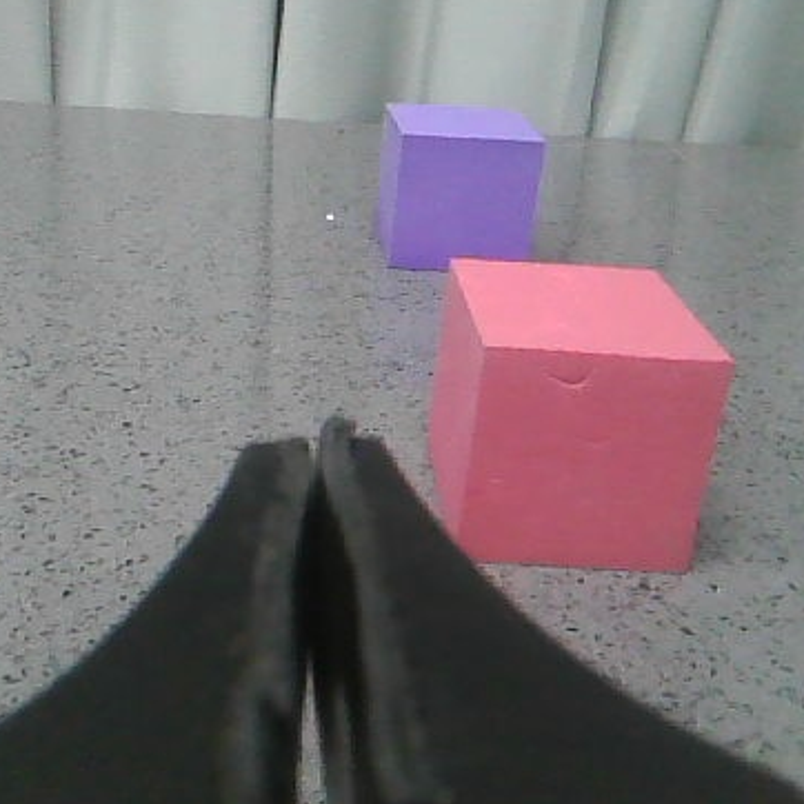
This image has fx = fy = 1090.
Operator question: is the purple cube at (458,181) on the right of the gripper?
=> yes
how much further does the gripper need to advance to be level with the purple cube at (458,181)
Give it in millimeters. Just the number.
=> 345
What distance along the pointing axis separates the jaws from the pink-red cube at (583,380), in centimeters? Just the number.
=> 13.8
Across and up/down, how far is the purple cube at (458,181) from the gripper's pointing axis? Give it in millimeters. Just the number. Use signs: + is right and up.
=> 67, -56
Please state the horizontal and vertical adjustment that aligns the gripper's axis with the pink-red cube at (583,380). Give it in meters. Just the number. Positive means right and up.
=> 0.068, -0.046
